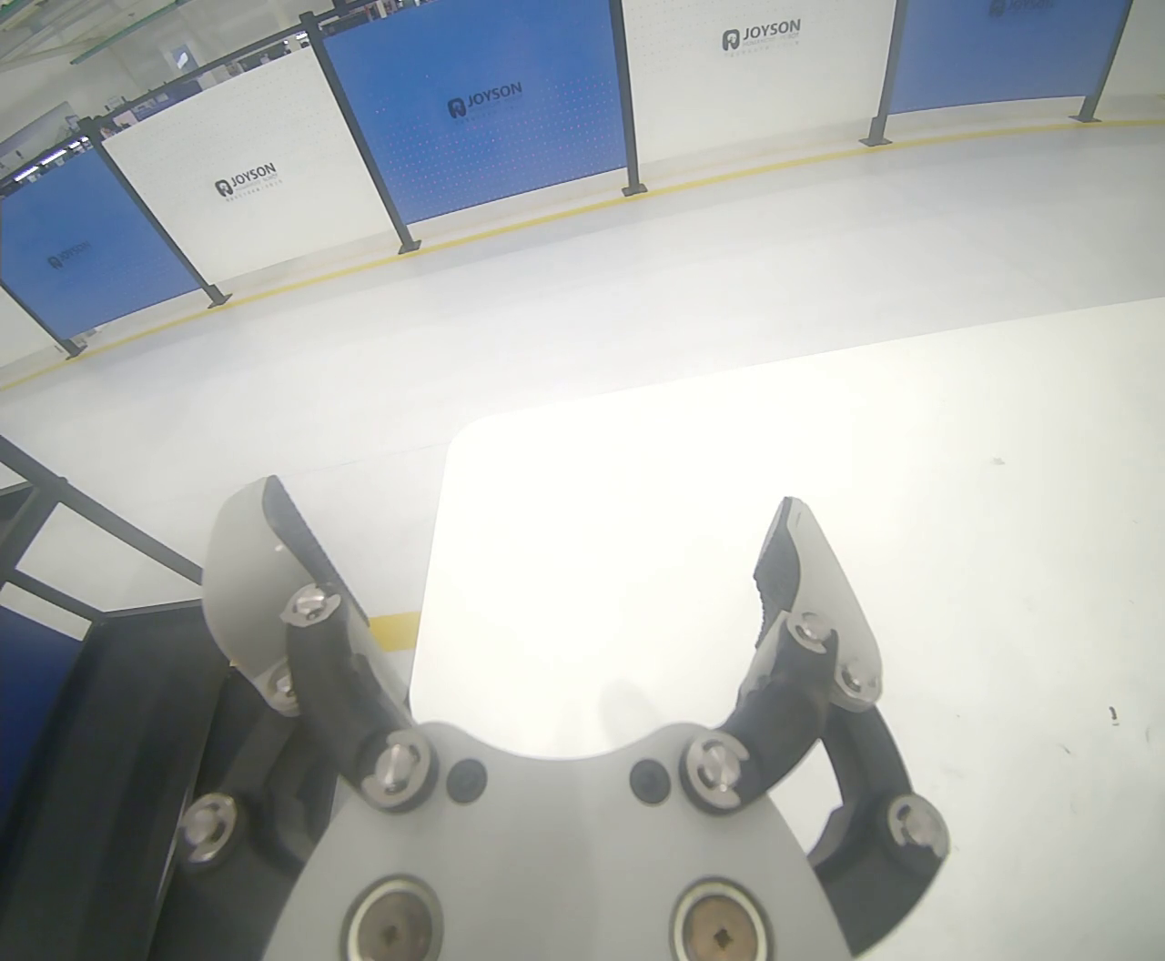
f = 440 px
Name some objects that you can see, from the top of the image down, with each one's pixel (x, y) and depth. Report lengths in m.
black metal frame: [309, 24]; 1.887 m
white partition panel: [705, 76]; 2.215 m
blue partition panel: [457, 104]; 2.221 m
white partition panel: [262, 167]; 2.342 m
black metal frame: [634, 187]; 2.582 m

